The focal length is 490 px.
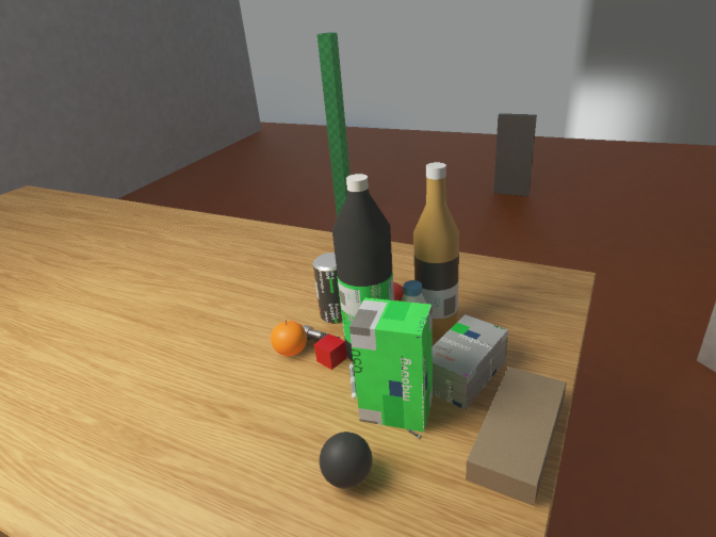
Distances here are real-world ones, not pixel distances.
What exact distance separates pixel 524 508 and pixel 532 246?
7.950 feet

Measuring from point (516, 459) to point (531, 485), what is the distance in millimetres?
35

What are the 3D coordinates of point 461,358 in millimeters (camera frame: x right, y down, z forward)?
(153, 132, 722)

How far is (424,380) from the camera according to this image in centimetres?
65.5

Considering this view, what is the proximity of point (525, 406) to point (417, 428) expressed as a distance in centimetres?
15.2

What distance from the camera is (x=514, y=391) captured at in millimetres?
691

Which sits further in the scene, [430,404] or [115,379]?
[115,379]

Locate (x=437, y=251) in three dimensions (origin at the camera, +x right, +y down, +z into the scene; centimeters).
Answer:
(12.8, -2.6, 79.0)

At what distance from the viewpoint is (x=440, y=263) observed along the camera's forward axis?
2.625 ft

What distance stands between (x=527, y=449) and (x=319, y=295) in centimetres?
45.3

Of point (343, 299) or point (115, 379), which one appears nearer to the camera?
point (343, 299)

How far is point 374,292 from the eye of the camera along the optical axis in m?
0.75

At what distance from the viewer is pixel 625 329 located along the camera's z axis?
2097mm

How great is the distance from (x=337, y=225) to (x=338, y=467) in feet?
1.08

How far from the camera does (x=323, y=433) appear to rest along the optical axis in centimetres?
70.4

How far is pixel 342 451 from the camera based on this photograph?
59.3cm

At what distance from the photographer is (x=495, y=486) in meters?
0.59

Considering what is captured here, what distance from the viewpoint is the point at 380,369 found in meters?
0.65

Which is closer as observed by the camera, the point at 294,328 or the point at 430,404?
the point at 430,404

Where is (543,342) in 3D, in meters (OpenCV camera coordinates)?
(0.318, 0.127, 0.835)

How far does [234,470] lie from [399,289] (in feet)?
1.32
